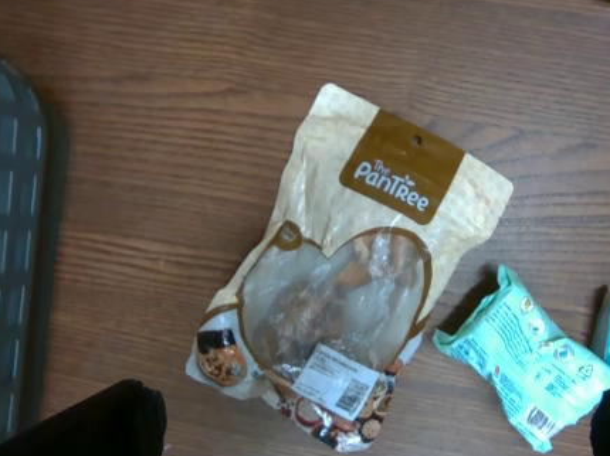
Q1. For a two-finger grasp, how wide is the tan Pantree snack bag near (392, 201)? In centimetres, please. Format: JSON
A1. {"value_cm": 12.9}

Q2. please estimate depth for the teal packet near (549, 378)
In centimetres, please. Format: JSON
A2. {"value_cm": 31.0}

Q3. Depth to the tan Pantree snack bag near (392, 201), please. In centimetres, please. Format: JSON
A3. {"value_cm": 30.5}

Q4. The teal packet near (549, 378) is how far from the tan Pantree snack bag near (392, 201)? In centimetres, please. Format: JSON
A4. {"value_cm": 16.0}

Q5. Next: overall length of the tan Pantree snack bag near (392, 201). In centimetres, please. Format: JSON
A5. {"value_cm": 21.6}

